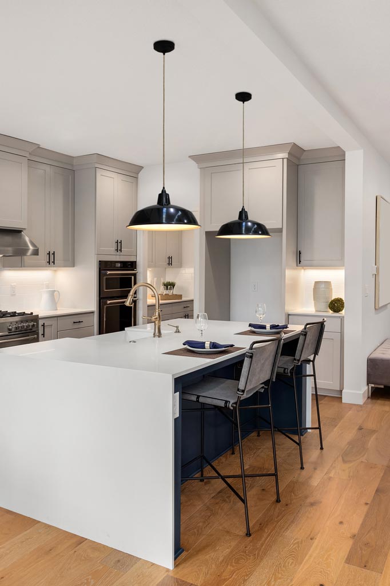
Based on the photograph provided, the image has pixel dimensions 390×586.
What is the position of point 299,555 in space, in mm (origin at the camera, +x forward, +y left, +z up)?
(2252, -485, -1220)

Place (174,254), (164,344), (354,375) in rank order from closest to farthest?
1. (164,344)
2. (354,375)
3. (174,254)

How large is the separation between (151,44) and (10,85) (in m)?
1.24

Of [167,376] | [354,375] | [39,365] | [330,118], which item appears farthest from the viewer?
[354,375]

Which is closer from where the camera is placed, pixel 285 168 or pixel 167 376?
pixel 167 376

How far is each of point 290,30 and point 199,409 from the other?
2189 mm

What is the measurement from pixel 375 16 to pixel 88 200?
3881mm

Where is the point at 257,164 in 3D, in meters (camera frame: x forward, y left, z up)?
(5.26, -0.67, 1.39)

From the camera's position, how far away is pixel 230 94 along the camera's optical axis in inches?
144

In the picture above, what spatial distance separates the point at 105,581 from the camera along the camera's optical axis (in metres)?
2.07

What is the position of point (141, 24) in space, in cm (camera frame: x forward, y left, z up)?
(269, 30, 149)

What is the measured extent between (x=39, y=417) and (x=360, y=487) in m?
1.97

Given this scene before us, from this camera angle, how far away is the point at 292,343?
3959 mm

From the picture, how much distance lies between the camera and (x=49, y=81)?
347 centimetres

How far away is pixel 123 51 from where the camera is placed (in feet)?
9.86

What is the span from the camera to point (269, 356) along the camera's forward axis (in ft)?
8.75

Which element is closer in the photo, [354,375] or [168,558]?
[168,558]

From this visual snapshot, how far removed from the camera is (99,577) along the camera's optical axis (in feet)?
6.88

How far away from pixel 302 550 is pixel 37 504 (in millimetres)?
1387

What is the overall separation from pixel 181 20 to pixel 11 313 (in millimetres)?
3284

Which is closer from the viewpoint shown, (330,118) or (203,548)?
(203,548)

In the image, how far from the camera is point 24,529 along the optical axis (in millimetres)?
2492

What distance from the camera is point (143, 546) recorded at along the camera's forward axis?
2.25 metres
